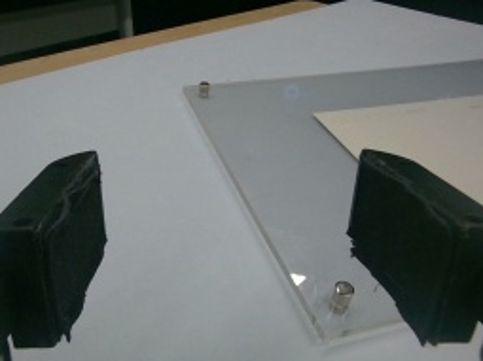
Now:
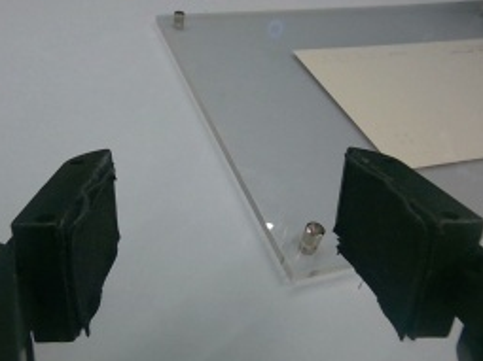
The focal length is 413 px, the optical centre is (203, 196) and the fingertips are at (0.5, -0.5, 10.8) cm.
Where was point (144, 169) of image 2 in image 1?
[169, 228]
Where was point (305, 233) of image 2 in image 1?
[335, 292]
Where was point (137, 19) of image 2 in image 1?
[165, 91]
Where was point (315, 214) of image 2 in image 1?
[344, 273]
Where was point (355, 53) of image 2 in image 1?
[373, 113]
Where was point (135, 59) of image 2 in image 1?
[164, 128]
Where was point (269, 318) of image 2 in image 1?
out of view
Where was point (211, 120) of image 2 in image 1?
[237, 182]
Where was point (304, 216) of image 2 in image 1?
[333, 275]
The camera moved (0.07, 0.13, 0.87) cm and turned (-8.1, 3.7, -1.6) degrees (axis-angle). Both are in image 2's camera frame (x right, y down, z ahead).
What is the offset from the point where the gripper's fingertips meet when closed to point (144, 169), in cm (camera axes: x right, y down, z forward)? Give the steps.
Same point in image 1: (169, 228)
Lens distortion: small
Without the rotation = (169, 228) rotated by (8.1, -3.7, 1.6) degrees = (142, 168)
Parallax in x = 142 - 144 = -2 px, too small to triangulate
Depth ≈ 20.3 cm
Right of the camera = (x - centre x) * depth / focal length = (144 - 203) * 20.3 / 413 = -2.9 cm
Down from the camera = (y - centre y) * depth / focal length = (169 - 196) * 20.3 / 413 = -1.3 cm
From the fingertips = (right, down, depth) - fingertips = (-2.9, -1.3, 20.3) - (0.5, -0.5, 10.8) = (-3.4, -0.8, 9.5) cm
Is that point where the fingertips would close? no
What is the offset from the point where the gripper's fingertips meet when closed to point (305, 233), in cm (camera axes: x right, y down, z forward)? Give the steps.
Same point in image 1: (335, 292)
Lens distortion: small
Without the rotation = (335, 292) rotated by (8.1, -3.7, 1.6) degrees = (302, 234)
Parallax in x = 302 - 305 = -3 px, too small to triangulate
Depth ≈ 17.3 cm
Right of the camera = (x - centre x) * depth / focal length = (305 - 203) * 17.3 / 413 = 4.3 cm
Down from the camera = (y - centre y) * depth / focal length = (233 - 196) * 17.3 / 413 = 1.5 cm
From the fingertips = (right, down, depth) - fingertips = (4.3, 1.5, 17.3) - (0.5, -0.5, 10.8) = (3.8, 2.0, 6.5) cm
Is that point where the fingertips would close? no
